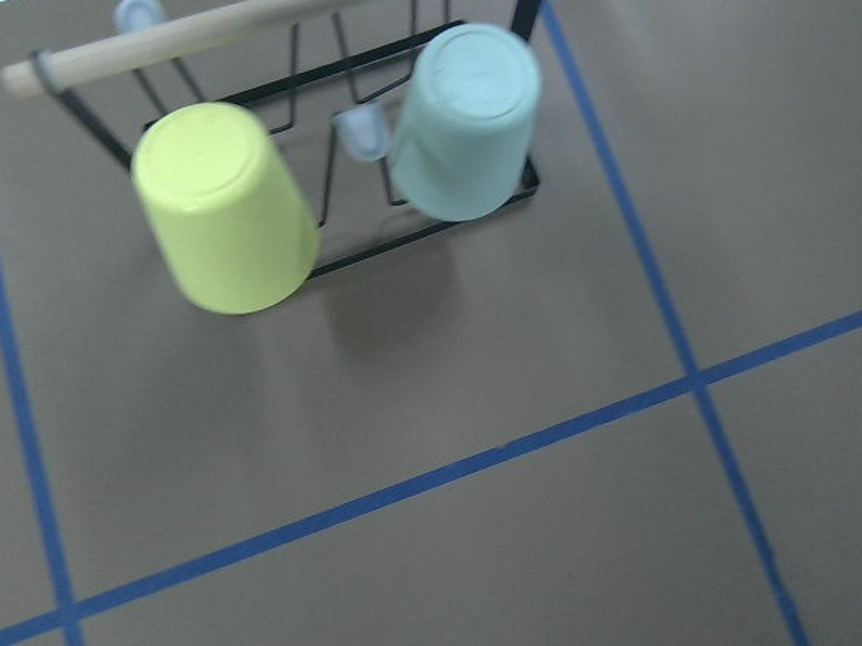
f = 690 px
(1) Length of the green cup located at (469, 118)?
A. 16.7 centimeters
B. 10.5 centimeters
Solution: B. 10.5 centimeters
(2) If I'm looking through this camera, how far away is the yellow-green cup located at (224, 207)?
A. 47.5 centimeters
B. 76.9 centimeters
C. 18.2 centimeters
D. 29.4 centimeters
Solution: D. 29.4 centimeters
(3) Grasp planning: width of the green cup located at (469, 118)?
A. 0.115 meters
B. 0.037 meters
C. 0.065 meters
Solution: C. 0.065 meters
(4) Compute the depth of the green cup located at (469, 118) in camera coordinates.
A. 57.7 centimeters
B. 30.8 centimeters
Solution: B. 30.8 centimeters
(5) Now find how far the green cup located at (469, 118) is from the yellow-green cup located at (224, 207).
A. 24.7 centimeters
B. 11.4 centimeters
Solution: B. 11.4 centimeters
